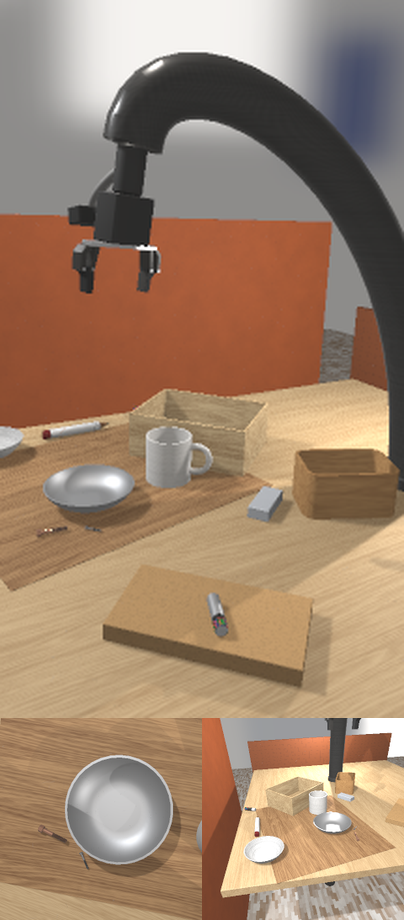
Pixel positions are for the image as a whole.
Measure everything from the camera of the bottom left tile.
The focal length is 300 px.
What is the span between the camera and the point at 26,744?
42.2 cm

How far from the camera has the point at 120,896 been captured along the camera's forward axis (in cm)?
41.8

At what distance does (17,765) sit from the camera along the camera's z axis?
1.395 ft

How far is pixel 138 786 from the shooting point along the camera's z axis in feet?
1.312

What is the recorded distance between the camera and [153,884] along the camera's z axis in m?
0.410
